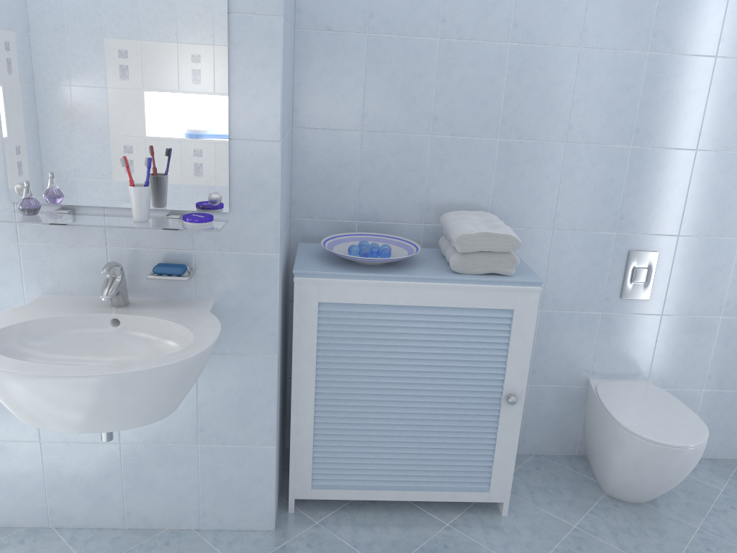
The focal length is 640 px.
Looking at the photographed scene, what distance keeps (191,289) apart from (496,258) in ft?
3.20

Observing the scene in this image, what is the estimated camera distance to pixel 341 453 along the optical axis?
2262 millimetres

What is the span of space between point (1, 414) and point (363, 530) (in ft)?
4.12

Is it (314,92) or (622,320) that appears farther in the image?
(622,320)

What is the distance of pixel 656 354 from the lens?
266 cm

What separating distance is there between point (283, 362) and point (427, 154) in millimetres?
928

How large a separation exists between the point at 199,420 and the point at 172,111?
97 cm

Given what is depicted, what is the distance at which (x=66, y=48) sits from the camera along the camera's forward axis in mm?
1715

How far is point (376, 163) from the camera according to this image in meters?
2.36

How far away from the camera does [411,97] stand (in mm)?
2294

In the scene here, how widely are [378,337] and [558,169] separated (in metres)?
0.95

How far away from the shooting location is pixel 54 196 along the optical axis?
1832mm

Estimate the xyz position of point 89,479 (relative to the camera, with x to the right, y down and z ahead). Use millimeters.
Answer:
(-929, 677, 2125)

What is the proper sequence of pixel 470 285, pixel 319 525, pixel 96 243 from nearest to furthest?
pixel 96 243, pixel 470 285, pixel 319 525

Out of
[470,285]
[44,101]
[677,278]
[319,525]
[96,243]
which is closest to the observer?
[44,101]

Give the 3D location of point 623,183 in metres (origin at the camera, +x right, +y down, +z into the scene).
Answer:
(0.97, -0.35, 2.43)

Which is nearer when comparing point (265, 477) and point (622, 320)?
point (265, 477)

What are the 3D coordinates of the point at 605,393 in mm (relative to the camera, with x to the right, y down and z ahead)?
(940, 464, 2530)

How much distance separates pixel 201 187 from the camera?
1.85 m

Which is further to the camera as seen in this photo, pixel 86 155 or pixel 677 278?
pixel 677 278

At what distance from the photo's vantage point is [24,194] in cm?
174

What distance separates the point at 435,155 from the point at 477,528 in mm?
1362

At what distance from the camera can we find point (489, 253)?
6.83 ft
